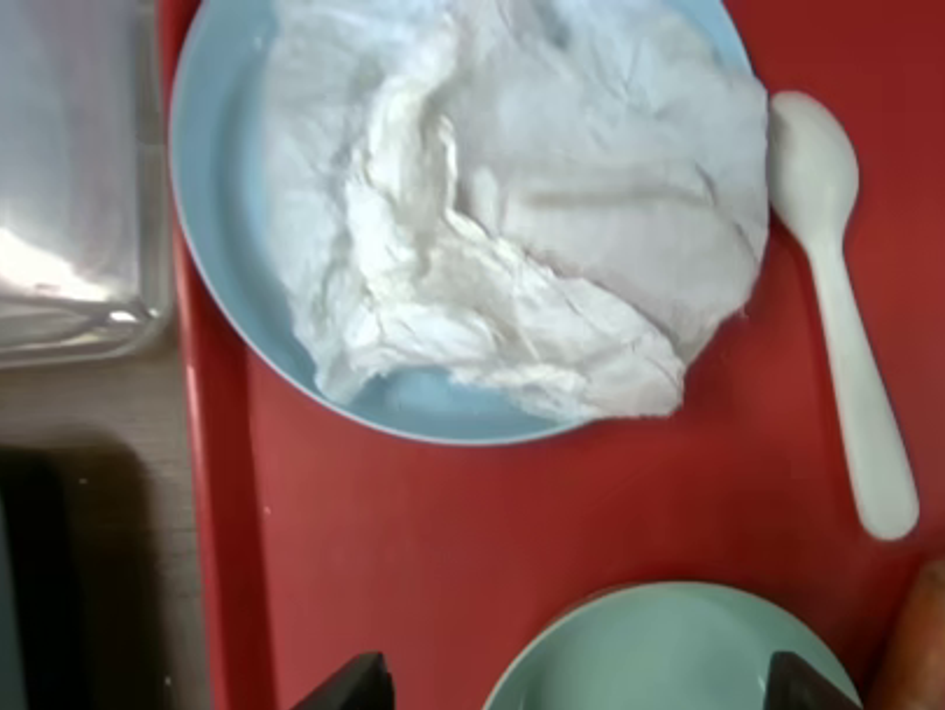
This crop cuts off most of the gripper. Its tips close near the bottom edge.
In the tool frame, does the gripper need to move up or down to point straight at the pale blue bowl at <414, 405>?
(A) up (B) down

(B) down

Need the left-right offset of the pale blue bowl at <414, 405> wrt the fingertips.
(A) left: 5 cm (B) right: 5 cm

(A) left: 5 cm

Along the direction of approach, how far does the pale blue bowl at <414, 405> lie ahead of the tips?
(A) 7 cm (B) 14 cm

(B) 14 cm

